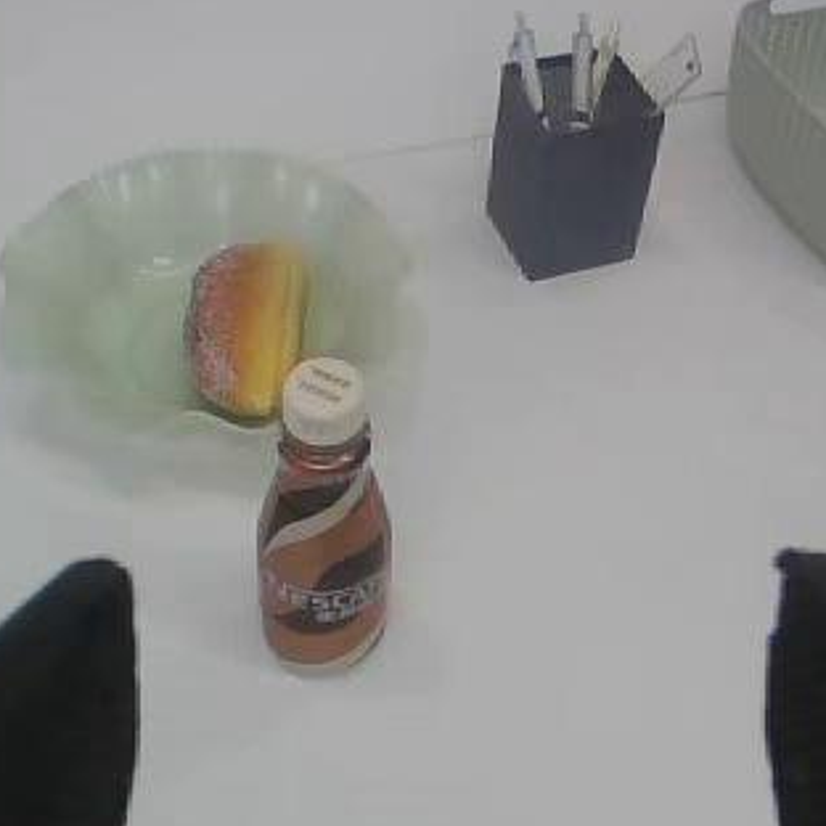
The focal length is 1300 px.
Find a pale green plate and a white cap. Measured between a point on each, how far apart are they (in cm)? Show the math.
Pale green plate: at (96, 271), depth ≈ 72.9 cm
White cap: at (326, 387), depth ≈ 48.9 cm
Gap across the image ≈ 15.6 cm
Depth gap = 72.9 - 48.9 = 24.0 cm
Distance = sqrt(gap across the image^2 + depth gap^2) = sqrt(15.6^2 + 24.0^2) = 28.6 cm
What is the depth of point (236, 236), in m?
0.76
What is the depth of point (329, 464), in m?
0.50
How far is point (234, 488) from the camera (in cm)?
65.6
